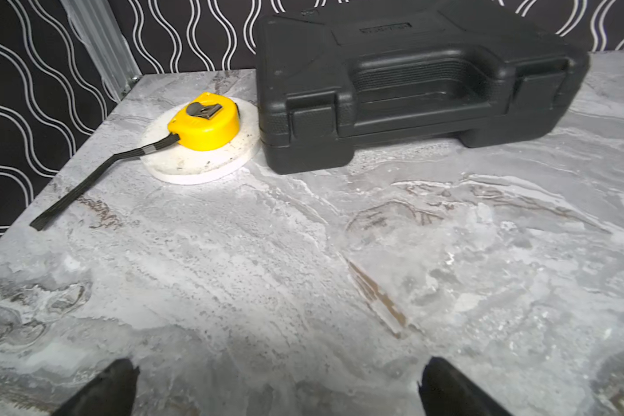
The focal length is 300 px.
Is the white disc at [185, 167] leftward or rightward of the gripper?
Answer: Left
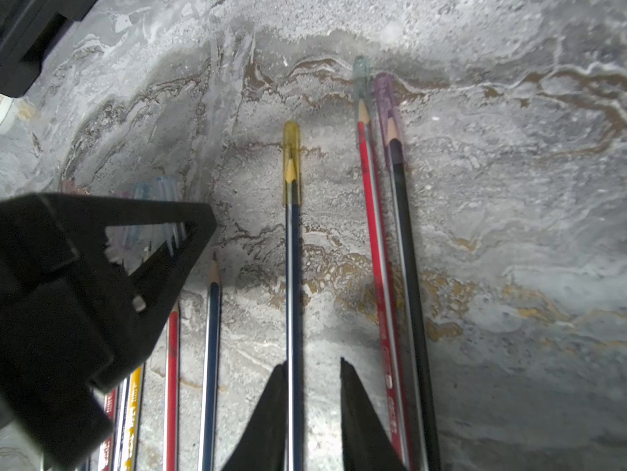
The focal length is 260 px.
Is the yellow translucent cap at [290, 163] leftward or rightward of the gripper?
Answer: Left
